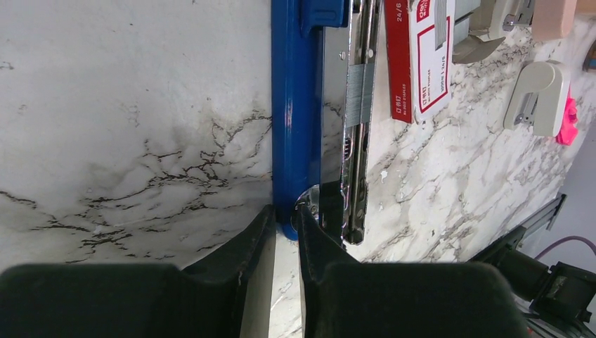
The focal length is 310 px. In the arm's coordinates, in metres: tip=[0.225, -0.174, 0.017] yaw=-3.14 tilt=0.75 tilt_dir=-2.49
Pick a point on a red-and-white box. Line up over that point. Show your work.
Red-and-white box: pixel (419, 61)
Where the gripper would land: (286, 211)
Offset right in the image ≈ 0.074 m
Offset up in the image ≈ 0.067 m
Image right, in the arm's axes = (cos(yaw), sin(yaw)) = (cos(-3.14), sin(-3.14)) = (-1.000, -0.002)
Image up, in the arm's axes = (-sin(yaw), cos(yaw)) = (0.002, -1.000)
Move = offset right · image right + offset up · image up = 0.074 · (-1.000, -0.002) + 0.067 · (0.002, -1.000) = (-0.074, -0.067) m
New position = tip + move = (0.225, -0.174) + (-0.074, -0.067) = (0.151, -0.241) m
Length of the move = √((-0.074)² + (-0.067)²) = 0.100 m
Already lined up (within 0.02 m)? 0.100 ≥ 0.02, so no
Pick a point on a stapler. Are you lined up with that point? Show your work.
Stapler: pixel (539, 96)
Where the gripper would land: (286, 211)
Offset right in the image ≈ 0.263 m
Offset up in the image ≈ 0.028 m
Image right, in the arm's axes = (cos(yaw), sin(yaw)) = (cos(-3.14), sin(-3.14)) = (-1.000, -0.002)
Image up, in the arm's axes = (-sin(yaw), cos(yaw)) = (0.002, -1.000)
Move = offset right · image right + offset up · image up = 0.263 · (-1.000, -0.002) + 0.028 · (0.002, -1.000) = (-0.263, -0.029) m
New position = tip + move = (0.225, -0.174) + (-0.263, -0.029) = (-0.038, -0.203) m
Length of the move = √((-0.263)² + (-0.029)²) = 0.265 m
Lined up (within 0.02 m)? 0.265 ≥ 0.02, so no
